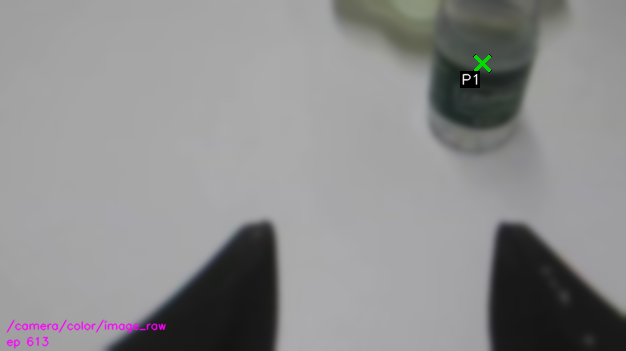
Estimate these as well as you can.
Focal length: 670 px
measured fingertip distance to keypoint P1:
279 mm
